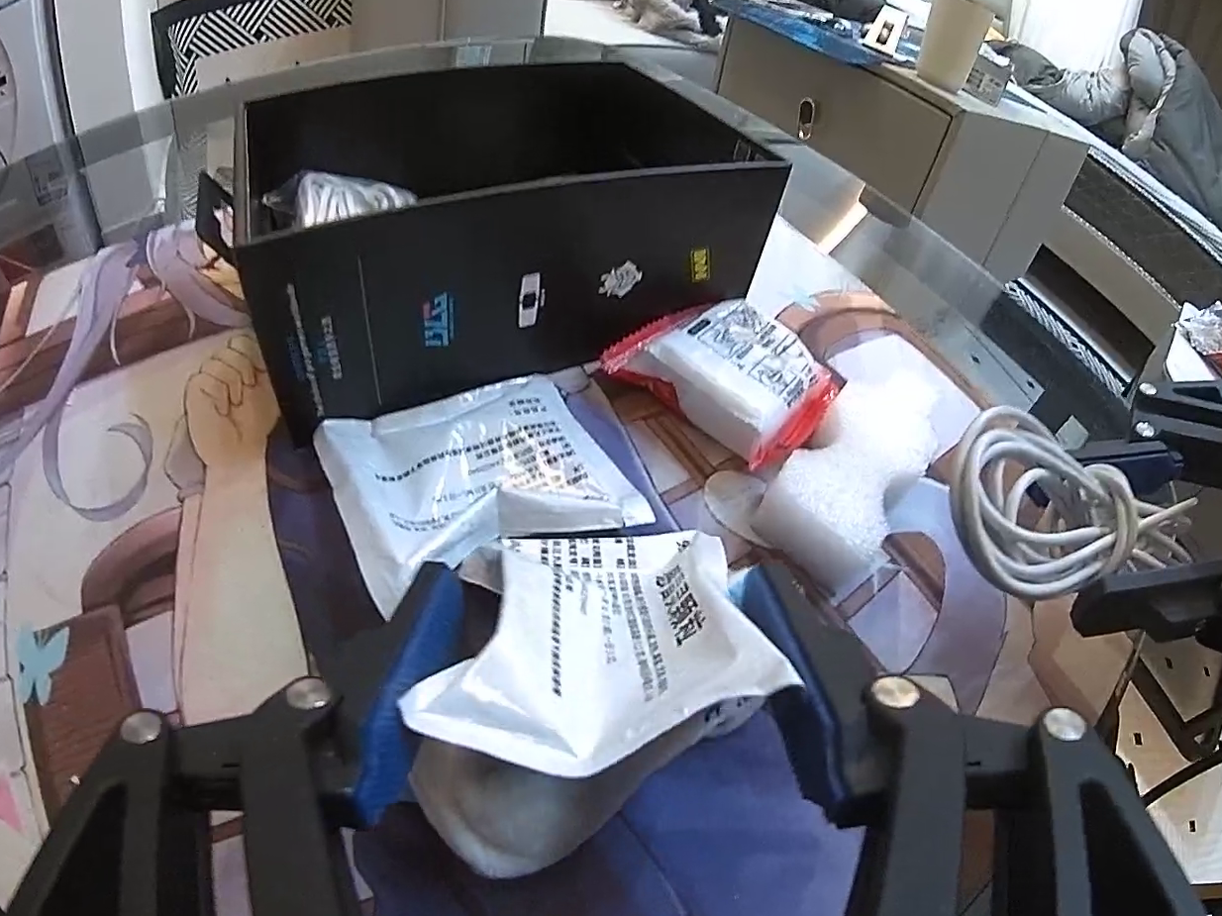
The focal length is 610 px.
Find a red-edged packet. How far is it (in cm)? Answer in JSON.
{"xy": [729, 382], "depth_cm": 18.6}
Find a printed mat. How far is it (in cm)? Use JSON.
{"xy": [115, 511], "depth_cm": 14.4}
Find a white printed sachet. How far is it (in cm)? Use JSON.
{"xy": [610, 664], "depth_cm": 10.0}
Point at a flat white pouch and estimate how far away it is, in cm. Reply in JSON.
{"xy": [471, 471], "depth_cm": 17.2}
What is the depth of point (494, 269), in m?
0.17
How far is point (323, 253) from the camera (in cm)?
13.3
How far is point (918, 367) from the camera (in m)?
0.25
